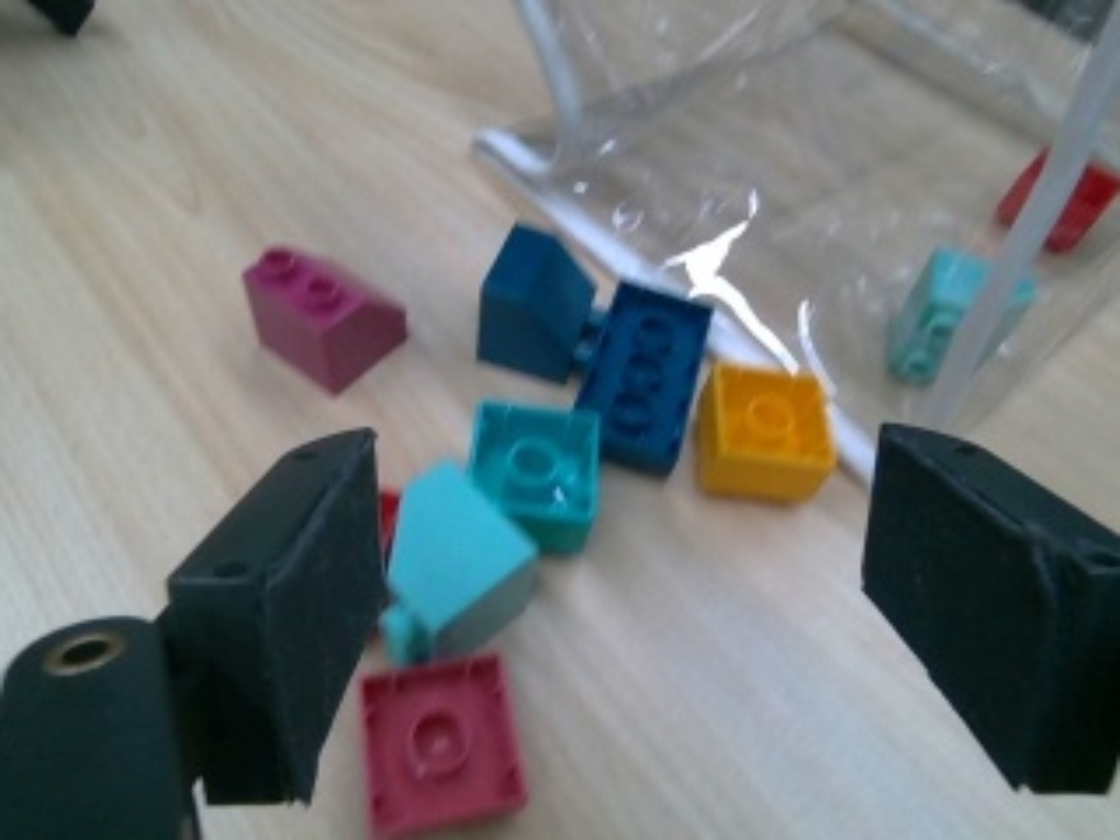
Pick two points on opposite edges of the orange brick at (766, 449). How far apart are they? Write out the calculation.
True span: about 3.7 cm
Endpoints: (766, 369), (766, 502)
Span in pixels = 502 - 369 = 133 px
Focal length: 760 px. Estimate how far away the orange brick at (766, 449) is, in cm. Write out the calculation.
Depth = focal length * true span / span in pixels = 760 * 3.7 / 133 = 21.1 cm
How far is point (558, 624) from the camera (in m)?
0.189
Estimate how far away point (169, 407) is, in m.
0.211
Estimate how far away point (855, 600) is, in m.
0.203
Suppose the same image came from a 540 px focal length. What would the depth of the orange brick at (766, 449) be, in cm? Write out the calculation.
Depth = focal length * true span / span in pixels = 540 * 3.7 / 133 = 15.0 cm
